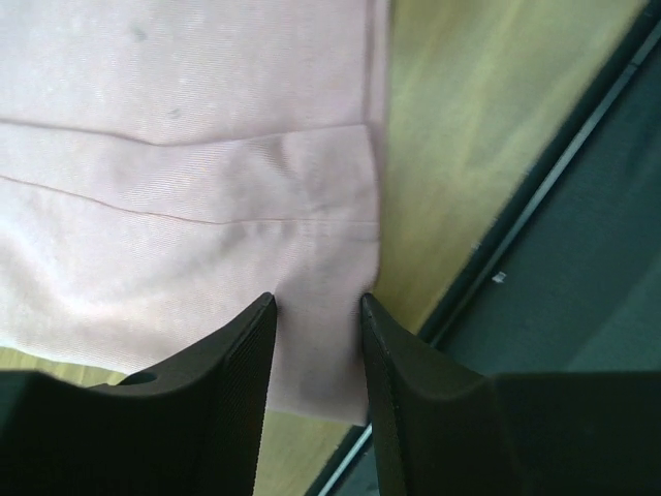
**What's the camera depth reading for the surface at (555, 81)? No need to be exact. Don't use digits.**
thirteen centimetres

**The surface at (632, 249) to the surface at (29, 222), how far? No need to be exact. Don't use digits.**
twenty-four centimetres

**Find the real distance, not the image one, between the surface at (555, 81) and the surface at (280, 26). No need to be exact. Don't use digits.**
nine centimetres

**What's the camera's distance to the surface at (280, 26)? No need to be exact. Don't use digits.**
fourteen centimetres

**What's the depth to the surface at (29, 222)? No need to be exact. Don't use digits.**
eighteen centimetres

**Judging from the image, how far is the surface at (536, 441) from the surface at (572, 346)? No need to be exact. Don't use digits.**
thirteen centimetres

